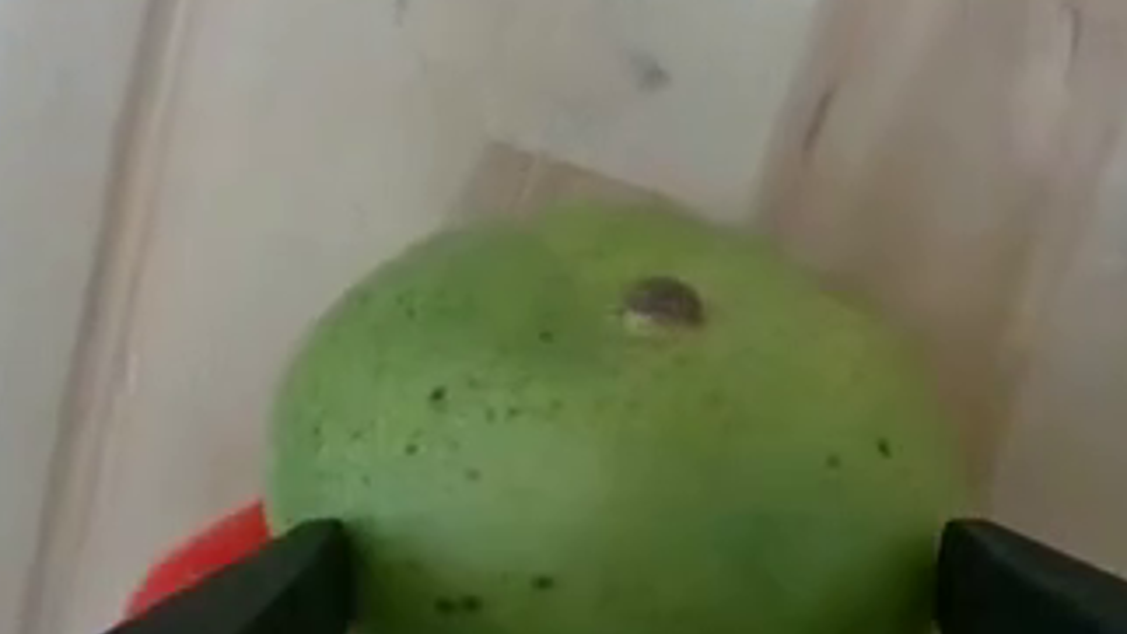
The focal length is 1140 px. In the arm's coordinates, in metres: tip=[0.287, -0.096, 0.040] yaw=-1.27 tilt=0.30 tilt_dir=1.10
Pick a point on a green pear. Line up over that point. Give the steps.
Green pear: pixel (614, 565)
Spot straight below the gripper: (653, 562)
Error right in the picture ~ -0.002 m
Error up in the picture ~ 0.004 m
Picture right, in the arm's axes = (cos(yaw), sin(yaw)) = (cos(-1.27), sin(-1.27)) = (0.296, -0.955)
Picture up, in the arm's axes = (-sin(yaw), cos(yaw)) = (0.955, 0.296)
Move = error right * picture right + error up * picture up = -0.002 * (0.296, -0.955) + 0.004 * (0.955, 0.296) = (0.003, 0.003) m
New position = tip + move = (0.287, -0.096) + (0.003, 0.003) = (0.290, -0.093) m
Distance to move = sqrt(0.003**2 + 0.003**2) = 0.004 m
Lined up before the move (within 0.02 m)? 0.004 < 0.02, so yes
